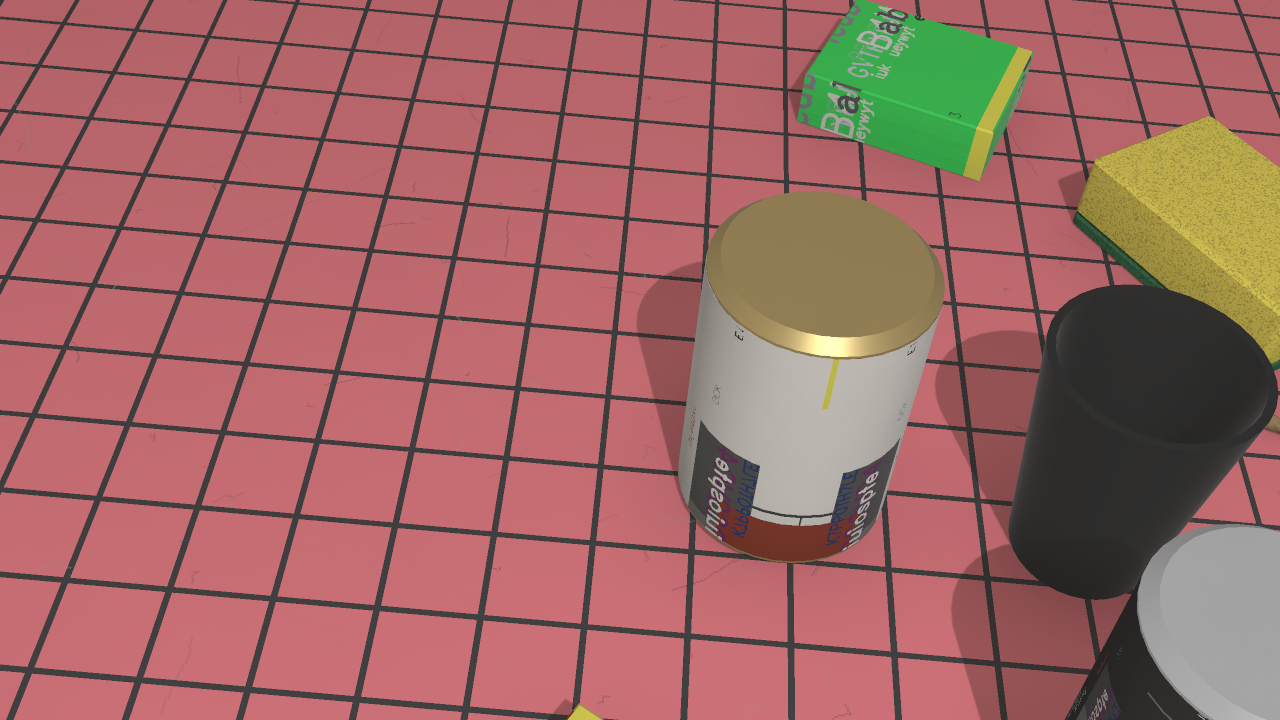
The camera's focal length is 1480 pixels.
Prompt: Along the viewing direction, how far away is the box located at (915, 88)? Use millimetres. Digits only.
Response: 661

Prompt: Along the viewing direction, how far away is the surface at (239, 711)? Use millimetres. Digits only.
Response: 458

Prompt: Along the viewing direction, how far away is the can located at (804, 372)? Use millimetres. Digits only.
Response: 438

Prompt: Along the viewing direction, how far away is the cup located at (1111, 472)? Use millimetres. Digits only.
Response: 452

Prompt: Along the viewing direction, how far away is the surface at (775, 428)? Use millimetres. Digits only.
Response: 459

Prompt: Along the viewing direction, how far away is the surface at (1012, 443)? Use millimetres. Digits only.
Response: 556

Prompt: Depth estimate for the surface at (747, 84), please. Use millimetres. Digits only.
Response: 701

